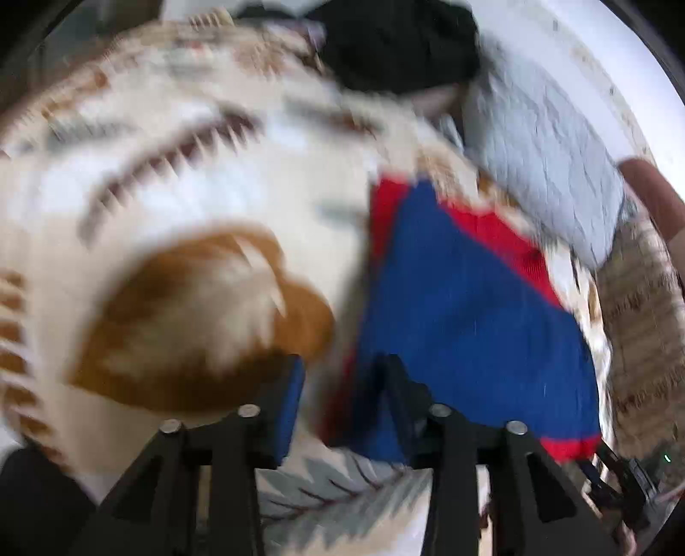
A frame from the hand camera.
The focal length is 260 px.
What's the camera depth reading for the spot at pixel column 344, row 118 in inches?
roughly 11.5 in
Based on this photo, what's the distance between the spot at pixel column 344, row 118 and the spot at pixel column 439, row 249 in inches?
roughly 9.1 in
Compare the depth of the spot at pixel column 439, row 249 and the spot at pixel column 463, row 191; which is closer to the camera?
the spot at pixel column 439, row 249
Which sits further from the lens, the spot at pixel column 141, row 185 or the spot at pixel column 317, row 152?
the spot at pixel column 317, row 152
